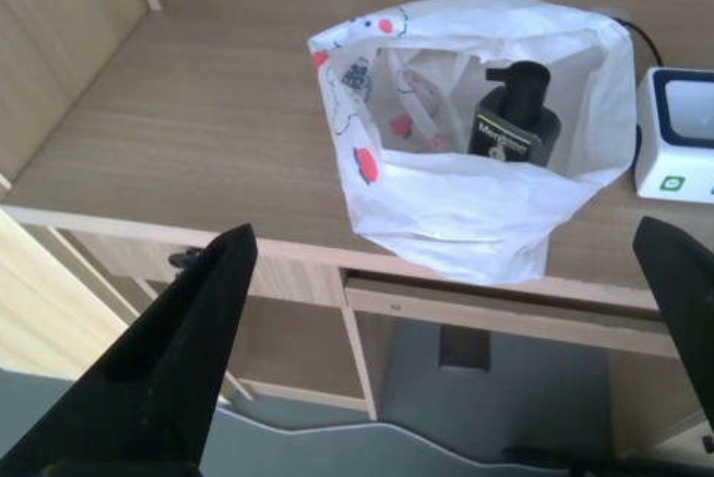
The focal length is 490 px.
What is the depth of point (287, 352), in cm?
100.0
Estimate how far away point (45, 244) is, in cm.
53.2
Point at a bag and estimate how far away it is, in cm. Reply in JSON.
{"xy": [462, 211], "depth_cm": 35.7}
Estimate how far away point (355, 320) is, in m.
0.630
